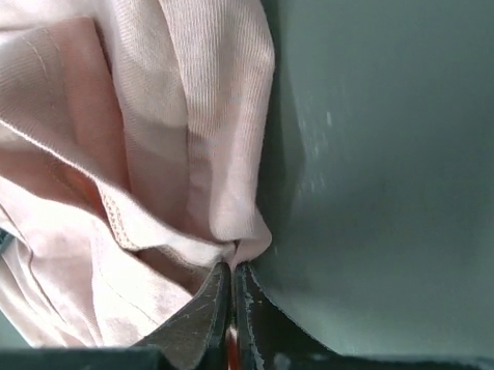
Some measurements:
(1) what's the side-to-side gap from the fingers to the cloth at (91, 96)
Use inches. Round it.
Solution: left 2 inches
